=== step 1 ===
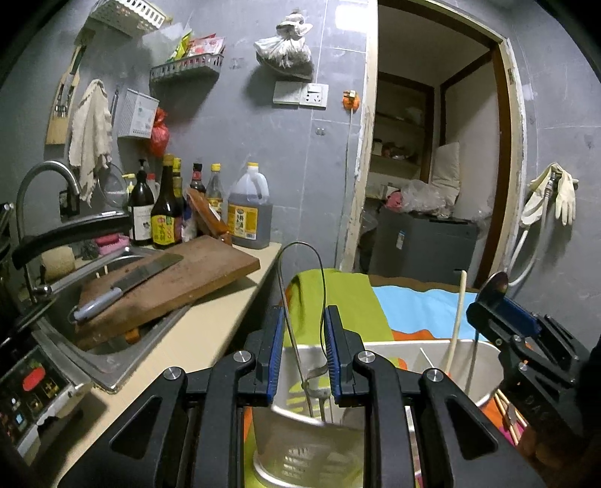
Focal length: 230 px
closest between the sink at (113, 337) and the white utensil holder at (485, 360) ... The white utensil holder.
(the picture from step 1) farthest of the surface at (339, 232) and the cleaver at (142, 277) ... The surface at (339, 232).
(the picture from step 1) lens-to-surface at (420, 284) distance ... 51.3 cm.
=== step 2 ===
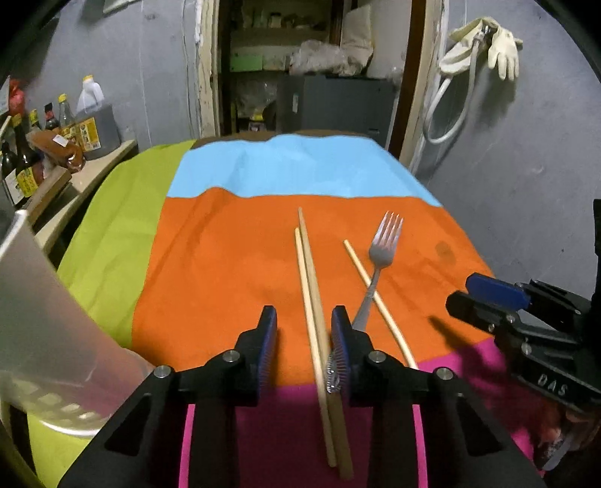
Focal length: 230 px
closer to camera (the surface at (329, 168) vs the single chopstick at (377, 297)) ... The single chopstick at (377, 297).
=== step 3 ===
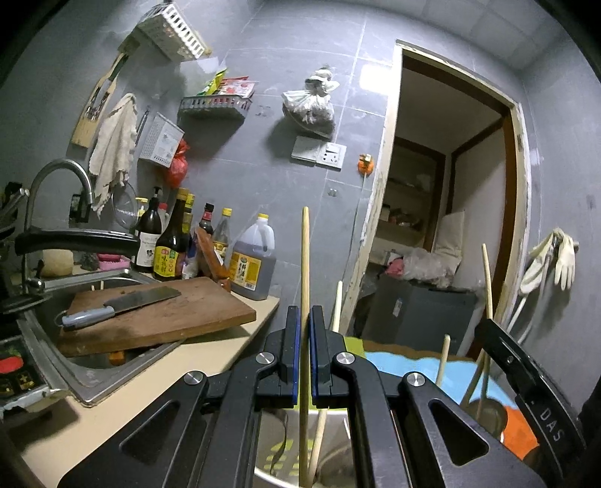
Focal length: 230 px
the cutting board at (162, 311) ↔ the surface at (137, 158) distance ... 52.7 cm.
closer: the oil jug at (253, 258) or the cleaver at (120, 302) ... The cleaver.
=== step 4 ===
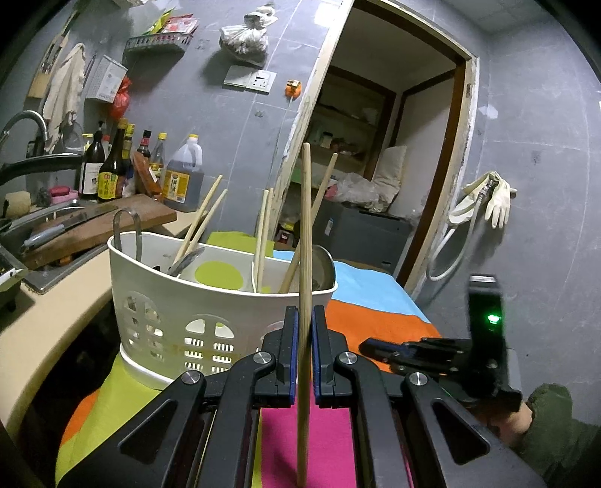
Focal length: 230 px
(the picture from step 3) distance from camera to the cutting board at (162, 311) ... 35.6 cm.
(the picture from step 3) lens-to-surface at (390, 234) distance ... 198.6 cm.
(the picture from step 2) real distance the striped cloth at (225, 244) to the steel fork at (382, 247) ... 14.3 cm.
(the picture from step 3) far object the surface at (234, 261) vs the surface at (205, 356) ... The surface at (234, 261).
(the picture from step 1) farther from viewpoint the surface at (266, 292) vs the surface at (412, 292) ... The surface at (266, 292).
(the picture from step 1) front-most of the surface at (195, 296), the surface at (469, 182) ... The surface at (195, 296).
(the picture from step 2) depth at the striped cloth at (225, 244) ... 19.3 cm.
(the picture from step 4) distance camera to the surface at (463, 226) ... 82.3 cm.
